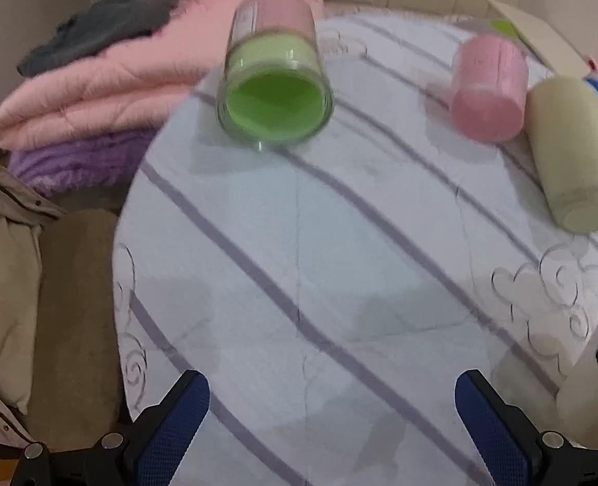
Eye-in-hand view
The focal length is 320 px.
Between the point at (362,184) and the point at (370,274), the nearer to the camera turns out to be the point at (370,274).
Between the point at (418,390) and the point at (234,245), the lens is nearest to the point at (418,390).
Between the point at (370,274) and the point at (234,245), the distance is eight centimetres.
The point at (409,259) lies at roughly seventeen centimetres from the camera.
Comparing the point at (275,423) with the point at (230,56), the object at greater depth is the point at (230,56).
